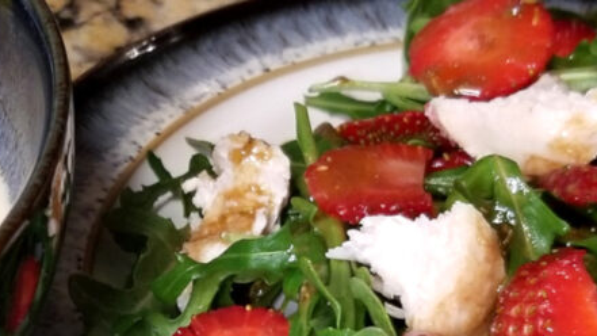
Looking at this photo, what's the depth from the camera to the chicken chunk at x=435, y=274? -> 27.7 cm.
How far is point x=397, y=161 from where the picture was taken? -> 30.5 cm.
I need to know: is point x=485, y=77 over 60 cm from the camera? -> No.
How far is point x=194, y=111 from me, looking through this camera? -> 33.0 cm.
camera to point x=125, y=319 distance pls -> 29.0 cm.
